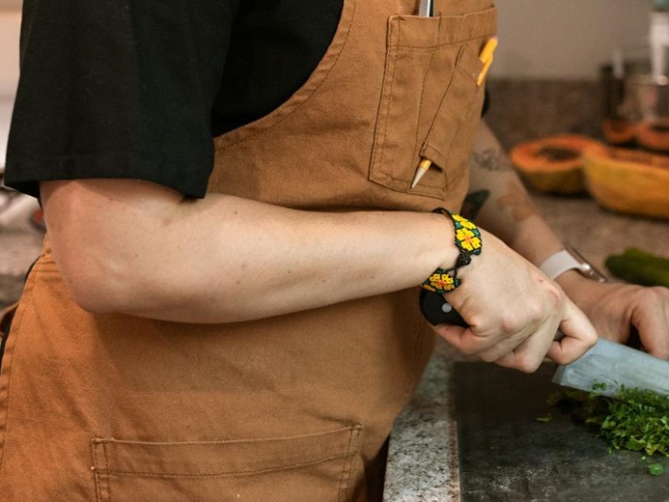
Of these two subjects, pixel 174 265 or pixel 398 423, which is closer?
pixel 174 265

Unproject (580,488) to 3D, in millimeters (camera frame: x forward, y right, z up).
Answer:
(917, 199, -192)

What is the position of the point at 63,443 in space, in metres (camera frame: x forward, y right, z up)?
(0.96, -0.22, -0.16)

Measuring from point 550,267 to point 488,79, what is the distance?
36.9 inches

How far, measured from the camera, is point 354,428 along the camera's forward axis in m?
0.97

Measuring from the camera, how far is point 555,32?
2114 millimetres

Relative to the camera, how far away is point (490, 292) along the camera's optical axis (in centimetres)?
88

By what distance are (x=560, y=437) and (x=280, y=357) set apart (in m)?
0.28

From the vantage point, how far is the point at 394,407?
1007mm

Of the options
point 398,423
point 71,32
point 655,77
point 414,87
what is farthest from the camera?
point 655,77

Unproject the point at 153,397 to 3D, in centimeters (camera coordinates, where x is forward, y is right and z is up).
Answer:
(92, -14, -11)

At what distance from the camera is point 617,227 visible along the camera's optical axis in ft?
5.85

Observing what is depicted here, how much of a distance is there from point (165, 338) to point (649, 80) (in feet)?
3.76

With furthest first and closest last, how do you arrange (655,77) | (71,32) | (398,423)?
(655,77) > (398,423) > (71,32)

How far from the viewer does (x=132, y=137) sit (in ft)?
2.29

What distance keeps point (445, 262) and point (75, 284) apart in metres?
0.27

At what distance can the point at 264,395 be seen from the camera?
0.92m

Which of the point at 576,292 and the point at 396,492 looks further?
the point at 576,292

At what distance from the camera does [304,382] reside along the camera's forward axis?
3.05ft

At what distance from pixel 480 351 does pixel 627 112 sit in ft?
3.49

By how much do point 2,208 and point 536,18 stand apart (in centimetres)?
100

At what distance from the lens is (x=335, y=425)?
0.96 m

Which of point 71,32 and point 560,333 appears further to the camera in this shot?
point 560,333
